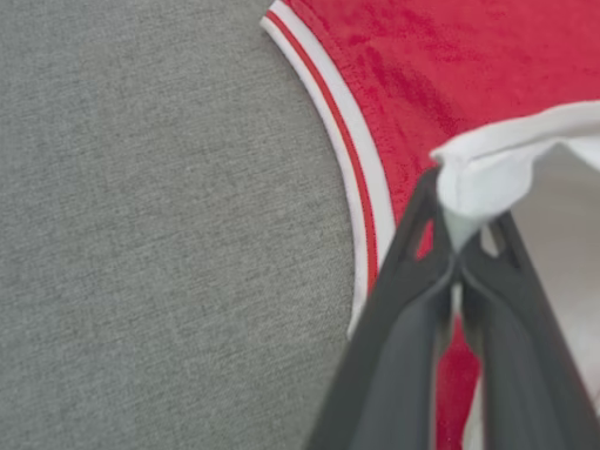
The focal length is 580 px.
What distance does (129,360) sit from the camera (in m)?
0.209

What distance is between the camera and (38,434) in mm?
206

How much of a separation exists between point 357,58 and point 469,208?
16.2 centimetres

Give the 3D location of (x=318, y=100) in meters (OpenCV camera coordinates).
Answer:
(0.007, -0.050, 0.229)

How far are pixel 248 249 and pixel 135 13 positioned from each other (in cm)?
12.2

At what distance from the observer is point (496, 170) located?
90 mm

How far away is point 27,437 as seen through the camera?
0.676ft

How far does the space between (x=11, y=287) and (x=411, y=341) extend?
7.35 inches

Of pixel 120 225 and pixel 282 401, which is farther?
pixel 120 225

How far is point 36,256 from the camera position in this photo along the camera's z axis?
8.85 inches

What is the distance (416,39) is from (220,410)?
15.8 cm

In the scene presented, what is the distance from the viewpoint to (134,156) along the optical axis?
23.4 cm

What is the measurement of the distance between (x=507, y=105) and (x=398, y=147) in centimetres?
4.8

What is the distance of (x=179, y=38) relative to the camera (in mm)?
252

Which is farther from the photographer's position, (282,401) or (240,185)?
(240,185)

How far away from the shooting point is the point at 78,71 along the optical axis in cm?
25.2

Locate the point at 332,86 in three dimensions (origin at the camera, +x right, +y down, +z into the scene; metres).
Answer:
(0.013, -0.056, 0.230)

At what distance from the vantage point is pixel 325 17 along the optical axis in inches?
9.43

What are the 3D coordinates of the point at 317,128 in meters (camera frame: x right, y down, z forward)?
(0.007, -0.038, 0.229)

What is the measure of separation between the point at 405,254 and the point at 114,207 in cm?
16.6
